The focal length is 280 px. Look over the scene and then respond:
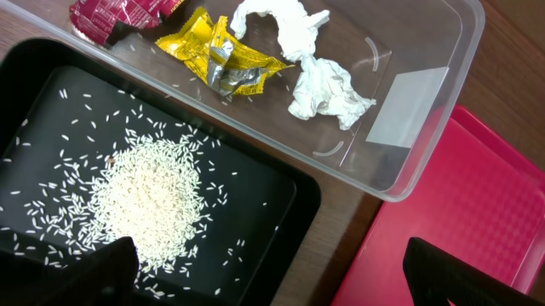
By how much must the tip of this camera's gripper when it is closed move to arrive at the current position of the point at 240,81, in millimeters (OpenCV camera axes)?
(-28, -97, 145)

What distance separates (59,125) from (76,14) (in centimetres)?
9.1

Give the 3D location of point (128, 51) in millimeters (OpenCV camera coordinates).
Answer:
(-128, -91, 242)

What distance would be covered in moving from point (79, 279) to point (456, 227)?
1.402 feet

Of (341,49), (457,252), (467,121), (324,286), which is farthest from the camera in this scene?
(457,252)

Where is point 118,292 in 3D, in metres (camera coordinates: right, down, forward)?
(-0.048, 0.043, 0.085)

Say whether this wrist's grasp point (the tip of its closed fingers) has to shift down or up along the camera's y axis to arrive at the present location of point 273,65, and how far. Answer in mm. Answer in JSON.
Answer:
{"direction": "up", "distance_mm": 114}

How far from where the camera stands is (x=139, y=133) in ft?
0.817

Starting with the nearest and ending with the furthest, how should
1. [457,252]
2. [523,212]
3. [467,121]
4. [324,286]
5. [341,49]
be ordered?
[341,49]
[324,286]
[467,121]
[457,252]
[523,212]

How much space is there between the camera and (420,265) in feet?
0.280

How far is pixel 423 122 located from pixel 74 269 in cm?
25.1

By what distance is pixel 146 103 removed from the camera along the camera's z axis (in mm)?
249

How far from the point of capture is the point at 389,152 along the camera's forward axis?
0.254m

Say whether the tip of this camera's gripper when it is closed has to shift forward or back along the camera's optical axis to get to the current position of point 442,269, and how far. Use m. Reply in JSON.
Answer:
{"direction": "back", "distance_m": 0.021}

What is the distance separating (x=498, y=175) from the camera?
15.12 inches

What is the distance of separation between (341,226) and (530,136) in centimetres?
32.7

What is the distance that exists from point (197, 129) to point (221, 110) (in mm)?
29

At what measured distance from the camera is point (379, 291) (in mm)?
343

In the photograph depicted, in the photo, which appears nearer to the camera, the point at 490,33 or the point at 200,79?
the point at 200,79

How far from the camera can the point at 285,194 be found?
0.295m

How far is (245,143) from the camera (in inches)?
10.65

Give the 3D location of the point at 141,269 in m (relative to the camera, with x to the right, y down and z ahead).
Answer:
(-0.125, 0.109, 0.260)

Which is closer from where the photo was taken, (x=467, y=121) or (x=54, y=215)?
(x=54, y=215)

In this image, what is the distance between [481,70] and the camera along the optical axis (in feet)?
1.194

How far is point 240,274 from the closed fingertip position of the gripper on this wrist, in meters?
0.217

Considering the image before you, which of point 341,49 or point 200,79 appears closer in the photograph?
point 200,79

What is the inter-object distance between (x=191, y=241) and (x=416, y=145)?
0.225 meters
